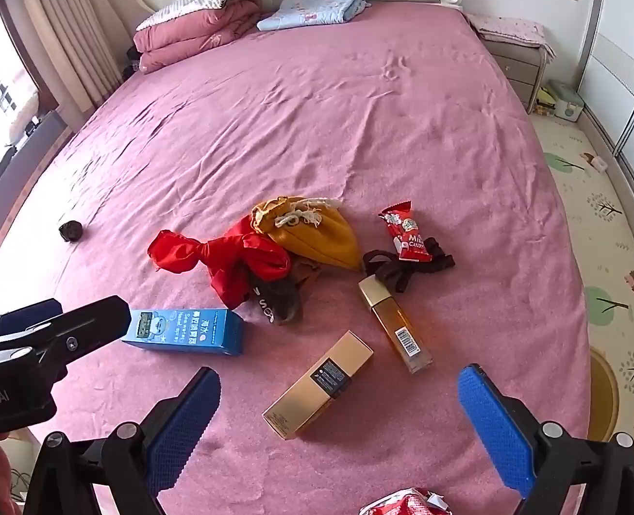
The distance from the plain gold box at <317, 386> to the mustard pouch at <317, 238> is 0.162 metres.
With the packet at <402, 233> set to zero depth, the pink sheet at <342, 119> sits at 0.195 metres.
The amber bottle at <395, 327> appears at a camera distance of 0.295 metres.
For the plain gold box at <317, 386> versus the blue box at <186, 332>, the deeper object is the blue box.
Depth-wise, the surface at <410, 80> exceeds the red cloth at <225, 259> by 0.297 metres.
